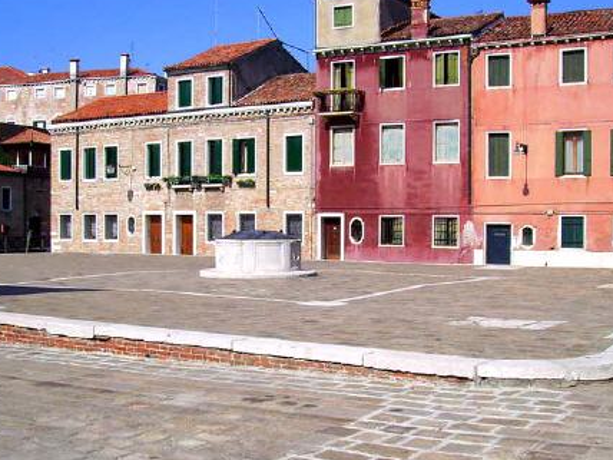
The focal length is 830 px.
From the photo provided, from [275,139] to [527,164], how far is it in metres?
11.7

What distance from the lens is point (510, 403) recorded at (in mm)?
7251

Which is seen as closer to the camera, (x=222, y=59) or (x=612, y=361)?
(x=612, y=361)

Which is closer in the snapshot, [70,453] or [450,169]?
[70,453]

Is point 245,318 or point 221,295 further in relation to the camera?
point 221,295

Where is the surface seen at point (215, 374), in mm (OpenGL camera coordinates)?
(-980, -1558, -8870)

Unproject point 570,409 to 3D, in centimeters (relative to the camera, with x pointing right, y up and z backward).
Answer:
(219, -149, -694)

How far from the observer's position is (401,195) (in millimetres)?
35145

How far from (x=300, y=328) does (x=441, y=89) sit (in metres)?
24.5

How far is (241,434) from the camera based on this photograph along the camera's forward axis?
20.4 ft

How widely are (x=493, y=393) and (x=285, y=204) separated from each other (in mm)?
30663

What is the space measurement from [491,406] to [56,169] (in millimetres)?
42309

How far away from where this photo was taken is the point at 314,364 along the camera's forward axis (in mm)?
8940

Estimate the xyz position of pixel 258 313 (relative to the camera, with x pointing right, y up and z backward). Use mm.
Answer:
(-796, -1377, -13677)

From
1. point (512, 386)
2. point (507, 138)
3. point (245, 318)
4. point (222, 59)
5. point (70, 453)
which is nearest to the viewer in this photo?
point (70, 453)

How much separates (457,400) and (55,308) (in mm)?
8799

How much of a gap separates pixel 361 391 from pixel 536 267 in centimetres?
2535

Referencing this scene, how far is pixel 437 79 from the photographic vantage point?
3437 cm

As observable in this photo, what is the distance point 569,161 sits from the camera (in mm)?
32262

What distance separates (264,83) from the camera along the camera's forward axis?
1649 inches

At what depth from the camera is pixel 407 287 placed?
2024cm

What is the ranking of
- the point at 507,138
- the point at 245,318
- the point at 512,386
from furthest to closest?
the point at 507,138, the point at 245,318, the point at 512,386

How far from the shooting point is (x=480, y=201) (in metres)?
33.7
